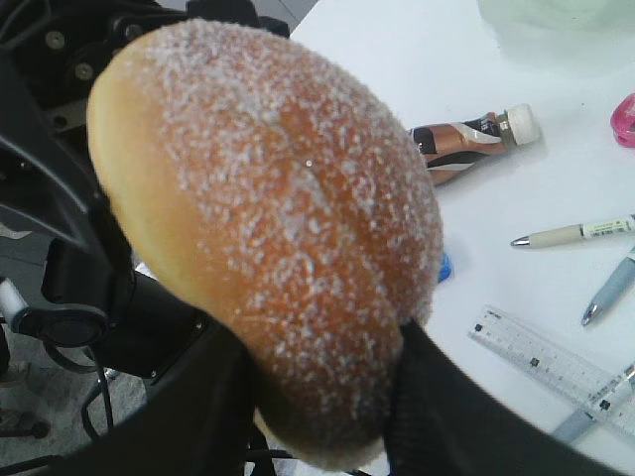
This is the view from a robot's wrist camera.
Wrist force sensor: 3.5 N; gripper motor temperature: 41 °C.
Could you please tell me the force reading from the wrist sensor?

It is 3.5 N.

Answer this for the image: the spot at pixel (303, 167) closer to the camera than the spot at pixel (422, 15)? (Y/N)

Y

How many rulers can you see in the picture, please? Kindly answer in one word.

One

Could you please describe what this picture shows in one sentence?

A sugar-dusted, golden-brown bun is held up close to the camera by a dark gripper, above a white surface with a ruler, pens and a small brown bottle or tube with a white cap.

